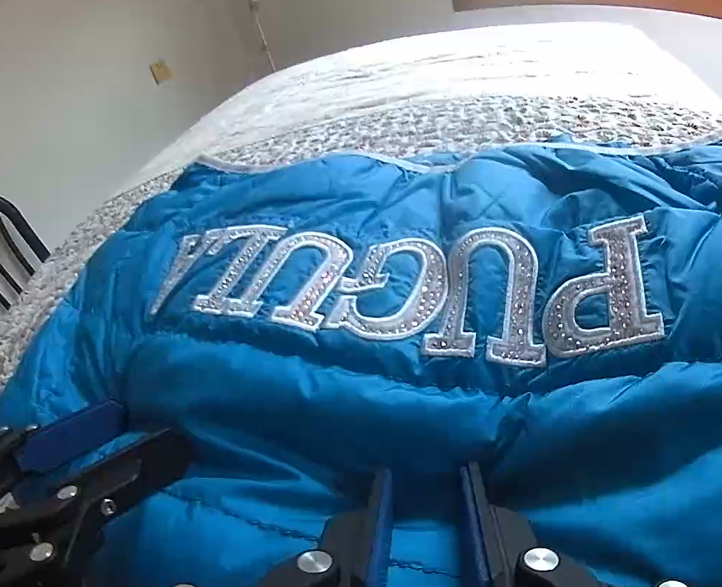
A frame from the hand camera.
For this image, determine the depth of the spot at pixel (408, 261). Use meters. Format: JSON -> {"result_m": 0.154}
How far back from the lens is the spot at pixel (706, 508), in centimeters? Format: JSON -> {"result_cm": 6.8}
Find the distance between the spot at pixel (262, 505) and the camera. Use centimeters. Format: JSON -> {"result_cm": 11.5}
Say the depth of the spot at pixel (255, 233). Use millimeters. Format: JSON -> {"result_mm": 188}
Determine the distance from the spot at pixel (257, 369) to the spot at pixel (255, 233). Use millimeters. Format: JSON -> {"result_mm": 73}
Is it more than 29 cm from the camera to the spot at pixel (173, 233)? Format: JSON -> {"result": false}
